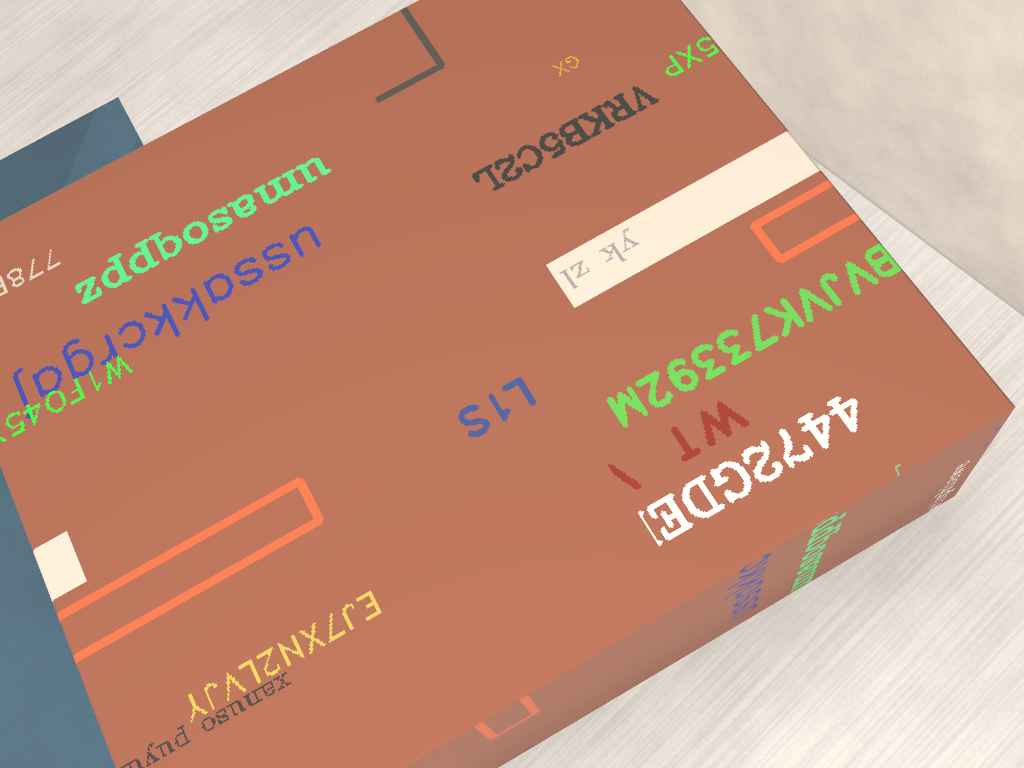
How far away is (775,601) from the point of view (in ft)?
0.984

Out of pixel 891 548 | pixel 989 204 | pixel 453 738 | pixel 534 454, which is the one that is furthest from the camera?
pixel 989 204

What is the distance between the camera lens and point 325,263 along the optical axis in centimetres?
28.5

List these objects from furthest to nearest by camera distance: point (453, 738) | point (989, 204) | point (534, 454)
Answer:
1. point (989, 204)
2. point (534, 454)
3. point (453, 738)

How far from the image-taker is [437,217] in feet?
0.938

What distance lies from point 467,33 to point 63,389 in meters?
0.133

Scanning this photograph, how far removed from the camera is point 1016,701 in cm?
28.6

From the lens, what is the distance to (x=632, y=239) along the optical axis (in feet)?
0.908

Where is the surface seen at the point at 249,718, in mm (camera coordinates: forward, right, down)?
(245, -54, 68)

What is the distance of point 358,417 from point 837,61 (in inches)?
13.54

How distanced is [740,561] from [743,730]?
0.068 m

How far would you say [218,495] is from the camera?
265mm

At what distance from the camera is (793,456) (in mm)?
252

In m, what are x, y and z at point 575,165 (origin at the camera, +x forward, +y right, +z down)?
(0.287, 0.015, -0.052)

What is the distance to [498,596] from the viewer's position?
0.248 m

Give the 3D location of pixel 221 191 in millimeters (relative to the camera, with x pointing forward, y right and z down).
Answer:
(297, -72, -48)

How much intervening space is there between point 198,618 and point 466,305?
90 mm

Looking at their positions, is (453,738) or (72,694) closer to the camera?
(453,738)

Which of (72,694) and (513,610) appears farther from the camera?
(72,694)

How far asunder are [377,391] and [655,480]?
0.215 ft

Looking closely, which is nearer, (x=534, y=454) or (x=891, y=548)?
(x=534, y=454)

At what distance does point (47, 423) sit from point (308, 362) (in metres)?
0.062

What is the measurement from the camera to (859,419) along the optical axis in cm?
25.3
